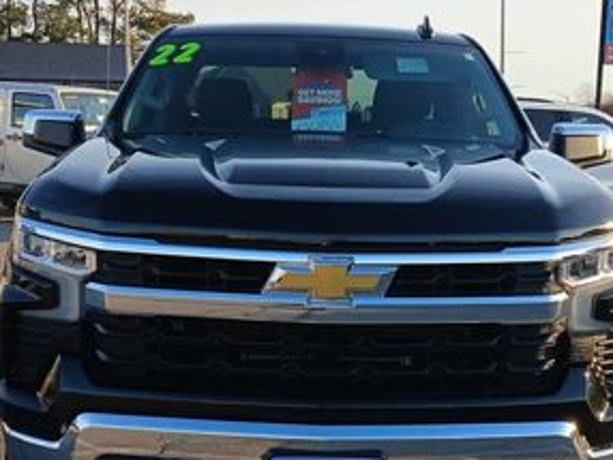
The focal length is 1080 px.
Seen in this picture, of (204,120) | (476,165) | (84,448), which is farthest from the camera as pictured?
(204,120)

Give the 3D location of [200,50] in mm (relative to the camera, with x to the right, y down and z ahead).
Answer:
(-478, -809, 4980)

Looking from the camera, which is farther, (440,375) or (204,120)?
(204,120)

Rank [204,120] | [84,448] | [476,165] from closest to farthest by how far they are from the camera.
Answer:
[84,448] → [476,165] → [204,120]

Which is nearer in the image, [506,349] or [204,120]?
[506,349]

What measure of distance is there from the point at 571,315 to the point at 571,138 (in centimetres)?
174

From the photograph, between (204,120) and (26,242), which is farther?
(204,120)

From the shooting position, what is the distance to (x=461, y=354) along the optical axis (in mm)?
3137

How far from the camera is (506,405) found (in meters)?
3.09

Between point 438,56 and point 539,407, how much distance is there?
7.63ft

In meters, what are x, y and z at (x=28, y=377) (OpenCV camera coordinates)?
(-0.84, 0.45, 3.26)

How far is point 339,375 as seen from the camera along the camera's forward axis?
3102mm

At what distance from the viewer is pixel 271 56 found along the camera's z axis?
194 inches

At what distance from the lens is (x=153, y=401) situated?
10.0 feet

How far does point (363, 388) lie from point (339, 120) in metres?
1.67

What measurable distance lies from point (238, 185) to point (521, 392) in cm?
105

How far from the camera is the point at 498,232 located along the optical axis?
313 cm

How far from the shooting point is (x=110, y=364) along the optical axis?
10.3 ft

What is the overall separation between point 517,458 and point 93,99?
14888mm

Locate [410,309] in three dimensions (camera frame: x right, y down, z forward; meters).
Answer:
(0.29, 0.22, 3.04)

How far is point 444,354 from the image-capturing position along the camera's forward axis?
3130 mm

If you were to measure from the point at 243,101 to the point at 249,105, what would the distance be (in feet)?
0.11

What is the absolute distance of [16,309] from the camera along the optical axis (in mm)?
3275
